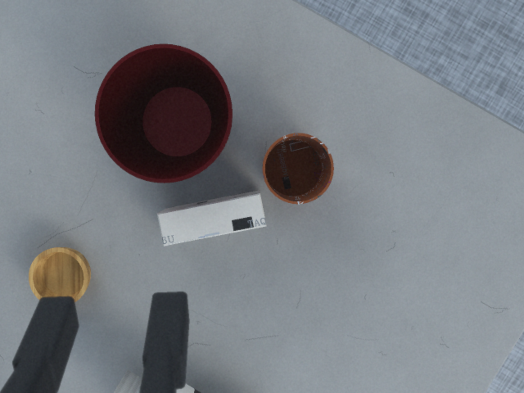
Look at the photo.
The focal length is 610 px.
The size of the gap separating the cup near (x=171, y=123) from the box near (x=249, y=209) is 19 millimeters.
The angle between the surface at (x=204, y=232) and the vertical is 89°.
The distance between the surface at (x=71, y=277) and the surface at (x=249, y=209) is 147 millimeters.
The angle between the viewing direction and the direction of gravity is 3°.
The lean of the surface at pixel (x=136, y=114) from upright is 21°.
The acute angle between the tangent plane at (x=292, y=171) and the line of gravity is 90°.
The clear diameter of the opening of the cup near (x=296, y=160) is 42 millimeters.
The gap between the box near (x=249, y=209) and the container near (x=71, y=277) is 62 millimeters.
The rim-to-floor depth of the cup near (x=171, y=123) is 70 millimeters.
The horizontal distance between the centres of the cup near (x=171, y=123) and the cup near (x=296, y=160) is 88 millimeters.
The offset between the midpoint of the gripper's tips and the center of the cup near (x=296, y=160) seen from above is 66 millimeters.
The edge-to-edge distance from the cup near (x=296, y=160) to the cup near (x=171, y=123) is 26 millimeters.
